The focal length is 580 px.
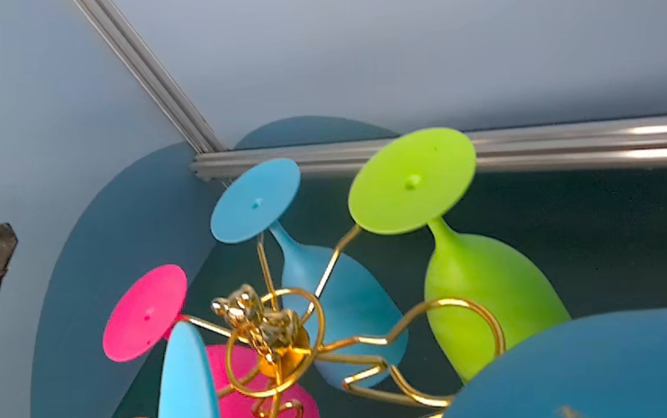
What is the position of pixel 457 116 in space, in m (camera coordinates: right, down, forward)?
(0.138, -0.105, 0.737)

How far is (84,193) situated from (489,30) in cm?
60.5

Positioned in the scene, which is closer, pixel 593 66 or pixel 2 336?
pixel 593 66

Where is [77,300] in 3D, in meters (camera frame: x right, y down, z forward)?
(-0.403, 0.133, 0.845)

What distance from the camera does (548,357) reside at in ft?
0.463

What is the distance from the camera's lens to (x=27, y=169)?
0.778 metres

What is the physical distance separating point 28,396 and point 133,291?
52.0 cm

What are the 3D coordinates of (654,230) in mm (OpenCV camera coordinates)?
(288, 18, 616)

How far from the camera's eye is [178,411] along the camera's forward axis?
121 mm

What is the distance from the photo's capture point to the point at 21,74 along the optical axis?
30.12 inches

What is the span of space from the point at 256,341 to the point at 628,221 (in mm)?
450

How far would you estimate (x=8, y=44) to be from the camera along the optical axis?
0.750 meters

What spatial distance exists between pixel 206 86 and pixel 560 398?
0.839 meters

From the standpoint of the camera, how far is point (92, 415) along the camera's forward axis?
86.8 cm

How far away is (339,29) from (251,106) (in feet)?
0.786

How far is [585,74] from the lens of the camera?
2.061 feet

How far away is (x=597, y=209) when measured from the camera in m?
0.660

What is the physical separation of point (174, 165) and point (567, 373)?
0.914 meters

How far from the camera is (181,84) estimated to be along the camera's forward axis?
3.034 feet
